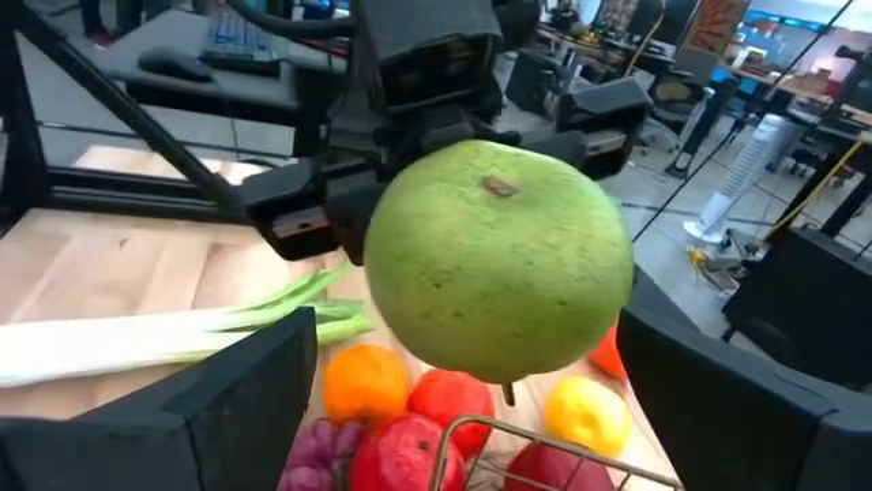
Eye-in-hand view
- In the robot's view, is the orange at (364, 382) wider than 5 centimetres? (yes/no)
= Yes
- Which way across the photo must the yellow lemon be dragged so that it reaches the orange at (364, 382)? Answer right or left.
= left
